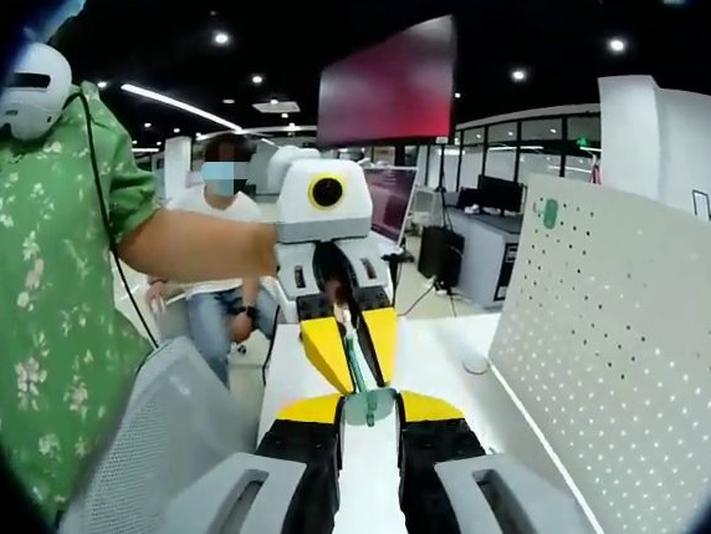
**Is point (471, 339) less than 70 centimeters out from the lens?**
Yep

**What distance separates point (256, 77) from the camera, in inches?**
Depth: 121.6 inches.

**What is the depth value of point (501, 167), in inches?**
155.3 inches, roughly.

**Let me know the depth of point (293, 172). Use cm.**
About 17.9 centimeters from the camera.

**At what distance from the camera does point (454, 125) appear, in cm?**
Point (454, 125) sits about 47.5 centimeters away.

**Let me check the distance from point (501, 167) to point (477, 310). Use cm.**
Best guess: 319.5 centimeters.

